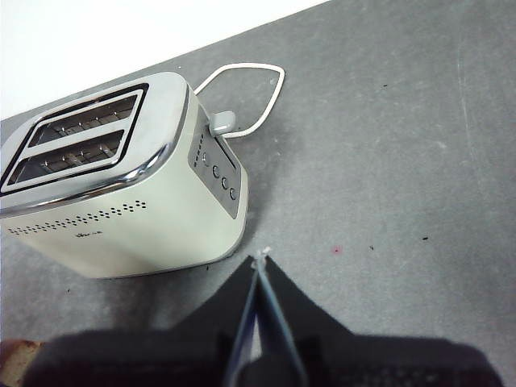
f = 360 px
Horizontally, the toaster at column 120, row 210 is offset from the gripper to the left.
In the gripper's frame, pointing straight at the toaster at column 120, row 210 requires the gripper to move down.
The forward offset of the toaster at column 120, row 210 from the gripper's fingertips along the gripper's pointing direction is 192 mm.
